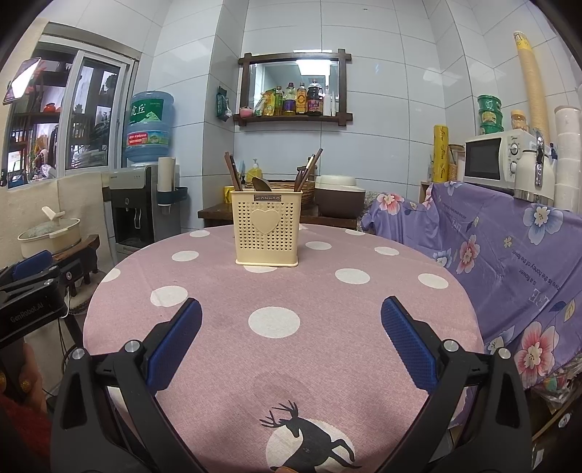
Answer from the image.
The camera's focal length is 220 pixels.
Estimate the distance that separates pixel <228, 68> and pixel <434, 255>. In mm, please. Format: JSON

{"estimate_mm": 1628}

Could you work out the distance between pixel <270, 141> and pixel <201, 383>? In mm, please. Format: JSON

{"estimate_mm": 1432}

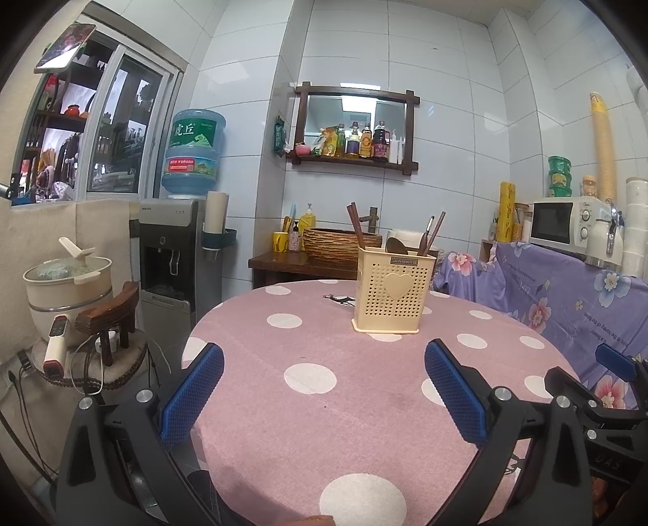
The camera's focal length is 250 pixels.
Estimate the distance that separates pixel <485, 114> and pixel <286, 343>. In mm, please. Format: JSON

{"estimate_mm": 1822}

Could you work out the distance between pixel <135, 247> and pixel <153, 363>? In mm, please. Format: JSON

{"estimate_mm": 545}

